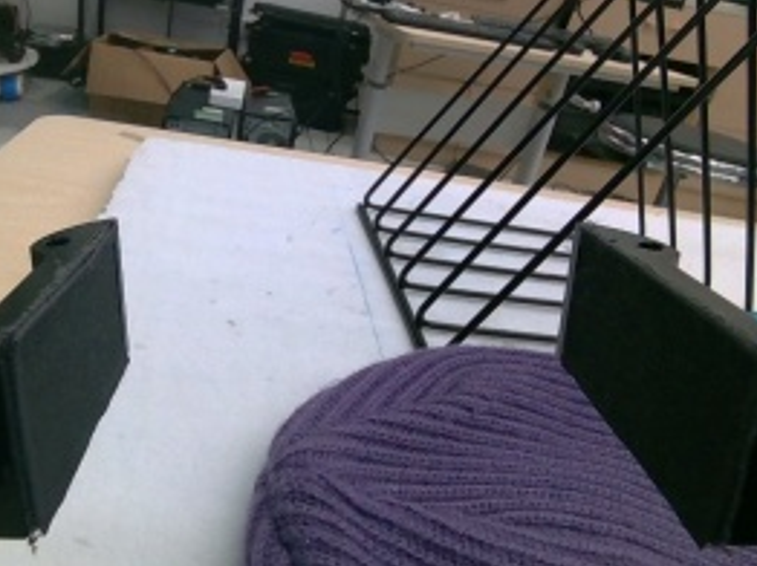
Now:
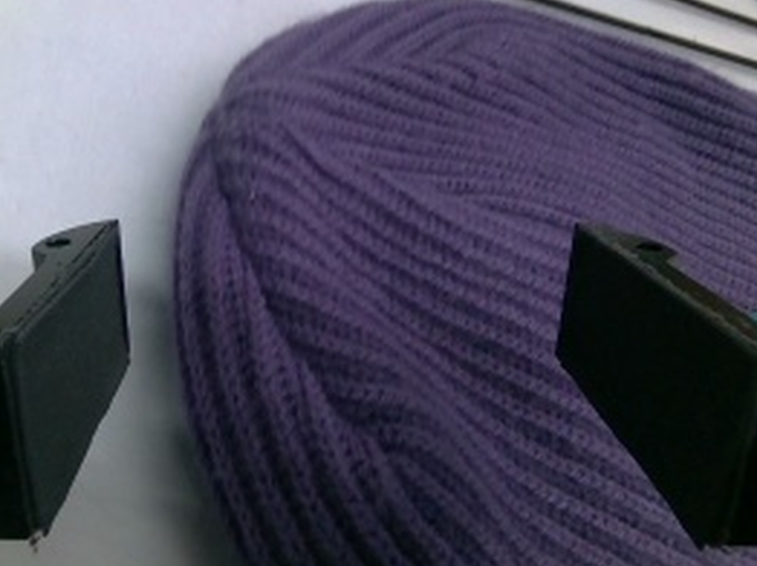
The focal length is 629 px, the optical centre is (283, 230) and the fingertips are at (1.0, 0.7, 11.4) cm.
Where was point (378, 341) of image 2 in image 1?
out of view
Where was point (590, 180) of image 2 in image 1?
[600, 484]
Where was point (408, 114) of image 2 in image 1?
[425, 450]
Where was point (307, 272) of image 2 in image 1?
out of view
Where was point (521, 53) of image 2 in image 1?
[505, 384]
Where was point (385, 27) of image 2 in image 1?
[390, 382]
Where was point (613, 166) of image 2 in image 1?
[618, 468]
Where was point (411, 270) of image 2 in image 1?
out of view
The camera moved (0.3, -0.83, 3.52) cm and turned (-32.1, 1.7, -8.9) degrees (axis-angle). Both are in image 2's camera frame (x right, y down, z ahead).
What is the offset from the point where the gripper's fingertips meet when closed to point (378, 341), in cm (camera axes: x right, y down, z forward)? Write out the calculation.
Same point in image 1: out of view, so can't triangulate
Depth by eye ≈ 12.0 cm
Right of the camera = (x - centre x) · depth / focal length = (378 - 283) · 12.0 / 629 = 1.8 cm
Down from the camera = (y - centre y) · depth / focal length = (341 - 230) · 12.0 / 629 = 2.1 cm
From the fingertips = (right, down, depth) - fingertips = (1.8, 2.1, 12.0) - (1.0, 0.7, 11.4) = (0.8, 1.4, 0.6) cm
Between the fingers? maybe
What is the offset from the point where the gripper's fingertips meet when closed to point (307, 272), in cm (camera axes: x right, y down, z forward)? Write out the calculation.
Same point in image 1: out of view, so can't triangulate
Depth by eye ≈ 12.1 cm
Right of the camera = (x - centre x) · depth / focal length = (307 - 283) · 12.1 / 629 = 0.5 cm
Down from the camera = (y - centre y) · depth / focal length = (272 - 230) · 12.1 / 629 = 0.8 cm
From the fingertips = (right, down, depth) - fingertips = (0.5, 0.8, 12.1) - (1.0, 0.7, 11.4) = (-0.5, 0.1, 0.7) cm
Between the fingers? maybe
